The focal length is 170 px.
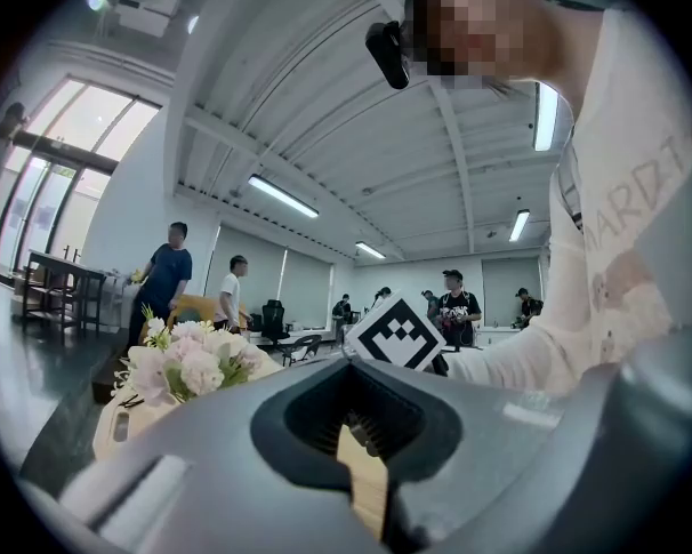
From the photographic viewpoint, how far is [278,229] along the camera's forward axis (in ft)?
12.995

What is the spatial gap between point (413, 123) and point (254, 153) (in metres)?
1.810

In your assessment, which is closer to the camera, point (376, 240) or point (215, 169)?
point (215, 169)

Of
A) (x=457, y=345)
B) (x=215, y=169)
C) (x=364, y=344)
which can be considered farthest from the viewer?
(x=215, y=169)

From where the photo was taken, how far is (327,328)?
5.258m

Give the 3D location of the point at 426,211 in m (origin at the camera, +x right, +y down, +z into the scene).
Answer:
(1.459, -1.179, 2.839)

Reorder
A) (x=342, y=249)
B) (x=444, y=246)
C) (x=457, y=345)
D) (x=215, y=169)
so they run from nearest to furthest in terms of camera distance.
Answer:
(x=457, y=345) → (x=215, y=169) → (x=444, y=246) → (x=342, y=249)

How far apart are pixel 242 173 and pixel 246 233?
5.443 feet

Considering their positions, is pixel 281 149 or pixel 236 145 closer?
pixel 236 145

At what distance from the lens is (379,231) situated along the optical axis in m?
3.808

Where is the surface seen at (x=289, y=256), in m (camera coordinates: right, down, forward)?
(-1.501, -0.543, 4.434)

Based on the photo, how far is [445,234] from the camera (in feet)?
11.631

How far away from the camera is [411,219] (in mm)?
3171

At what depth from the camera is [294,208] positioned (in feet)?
10.459

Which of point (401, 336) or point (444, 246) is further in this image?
point (444, 246)

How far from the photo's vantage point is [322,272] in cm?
529.8

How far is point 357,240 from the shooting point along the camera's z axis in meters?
4.410

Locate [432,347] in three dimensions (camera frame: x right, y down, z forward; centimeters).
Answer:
(7.3, 6.1, 13.2)

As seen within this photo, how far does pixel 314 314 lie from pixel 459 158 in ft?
15.730

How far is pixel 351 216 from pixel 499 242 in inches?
146.13

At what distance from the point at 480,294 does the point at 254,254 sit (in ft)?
18.532

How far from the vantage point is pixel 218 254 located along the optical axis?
3104mm

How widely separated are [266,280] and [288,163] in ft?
9.087
